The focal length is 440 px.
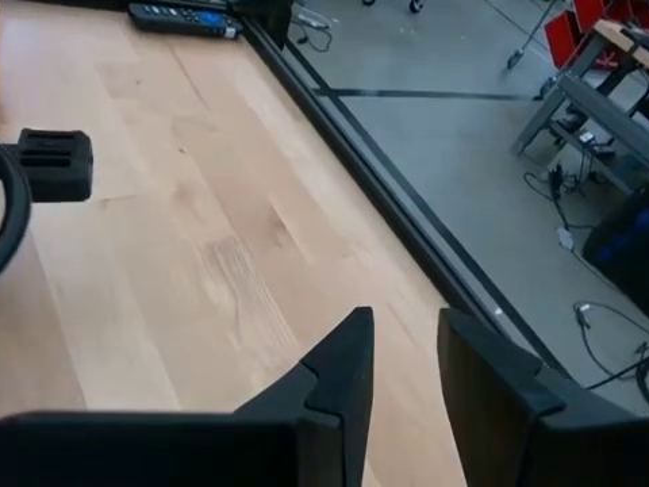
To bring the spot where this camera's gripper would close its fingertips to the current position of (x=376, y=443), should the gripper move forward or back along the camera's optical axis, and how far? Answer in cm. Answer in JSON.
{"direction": "forward", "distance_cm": 19.6}

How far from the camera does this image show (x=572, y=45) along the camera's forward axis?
10.462ft

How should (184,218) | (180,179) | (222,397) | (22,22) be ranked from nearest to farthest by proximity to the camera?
(222,397) → (184,218) → (180,179) → (22,22)

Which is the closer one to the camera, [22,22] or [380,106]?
[22,22]

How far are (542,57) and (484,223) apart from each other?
3153 mm

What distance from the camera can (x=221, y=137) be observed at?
1.531ft

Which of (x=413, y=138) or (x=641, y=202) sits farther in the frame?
(x=413, y=138)

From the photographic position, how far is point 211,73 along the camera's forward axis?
538 millimetres

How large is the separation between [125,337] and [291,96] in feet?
1.22

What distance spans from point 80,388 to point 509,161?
2.68 m

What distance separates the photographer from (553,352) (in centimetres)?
163.0

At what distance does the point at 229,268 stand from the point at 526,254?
6.374ft

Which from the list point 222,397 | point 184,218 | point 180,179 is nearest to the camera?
point 222,397

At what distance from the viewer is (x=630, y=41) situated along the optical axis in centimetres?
201.0

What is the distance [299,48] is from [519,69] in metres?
2.29

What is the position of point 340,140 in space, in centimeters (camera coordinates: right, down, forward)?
(1.9, -12.0, 50.7)

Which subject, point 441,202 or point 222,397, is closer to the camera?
point 222,397

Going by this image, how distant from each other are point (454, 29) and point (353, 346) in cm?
444.2

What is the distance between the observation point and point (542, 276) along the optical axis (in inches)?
75.94

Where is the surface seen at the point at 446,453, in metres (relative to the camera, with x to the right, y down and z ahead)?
(0.091, 0.156, 0.313)

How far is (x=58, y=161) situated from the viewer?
0.905 feet

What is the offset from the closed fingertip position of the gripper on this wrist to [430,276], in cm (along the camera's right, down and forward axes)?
(8.5, 1.4, 31.9)

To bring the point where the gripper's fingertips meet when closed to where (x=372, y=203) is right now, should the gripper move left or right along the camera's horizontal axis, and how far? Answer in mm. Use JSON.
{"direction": "right", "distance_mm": 33}

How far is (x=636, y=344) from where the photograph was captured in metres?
1.83

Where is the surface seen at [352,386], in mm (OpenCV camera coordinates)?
(4, 21, 64)

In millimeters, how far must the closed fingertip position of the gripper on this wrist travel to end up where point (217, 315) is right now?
248

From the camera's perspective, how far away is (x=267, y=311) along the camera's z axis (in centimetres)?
34.7
